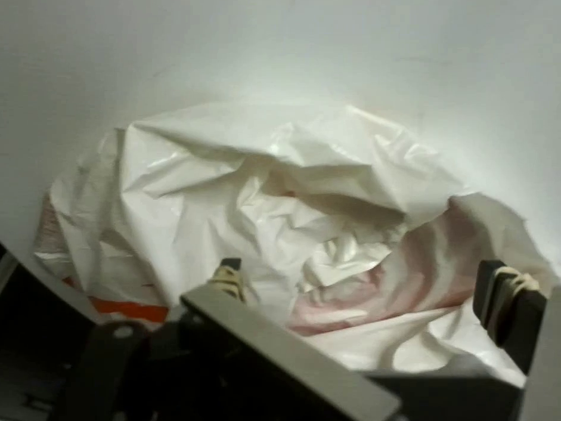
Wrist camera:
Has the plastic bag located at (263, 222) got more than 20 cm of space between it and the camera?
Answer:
Yes
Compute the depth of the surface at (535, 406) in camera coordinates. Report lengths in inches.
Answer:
I'd estimate 2.9 in.
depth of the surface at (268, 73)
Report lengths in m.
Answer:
I'd say 0.265 m.
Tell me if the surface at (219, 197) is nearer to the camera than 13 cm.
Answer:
No
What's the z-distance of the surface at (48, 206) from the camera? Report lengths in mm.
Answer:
About 348 mm from the camera.
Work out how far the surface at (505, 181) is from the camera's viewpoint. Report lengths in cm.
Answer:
The depth is 30.9 cm.
